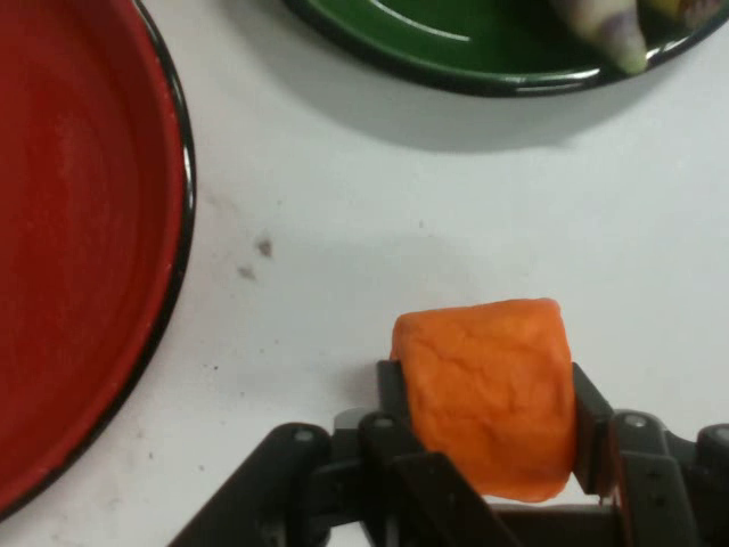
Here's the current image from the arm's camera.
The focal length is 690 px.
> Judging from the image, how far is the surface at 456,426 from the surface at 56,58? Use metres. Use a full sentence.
The straight-line distance between the surface at 456,426 and the surface at 56,58 is 0.205 m.
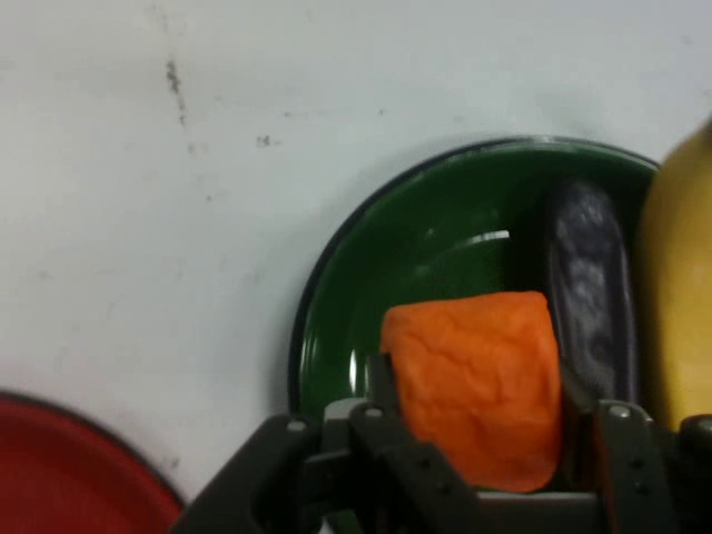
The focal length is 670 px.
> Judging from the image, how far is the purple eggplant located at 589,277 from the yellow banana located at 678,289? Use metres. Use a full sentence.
The straight-line distance between the purple eggplant located at 589,277 and the yellow banana located at 678,289 is 0.033 m.
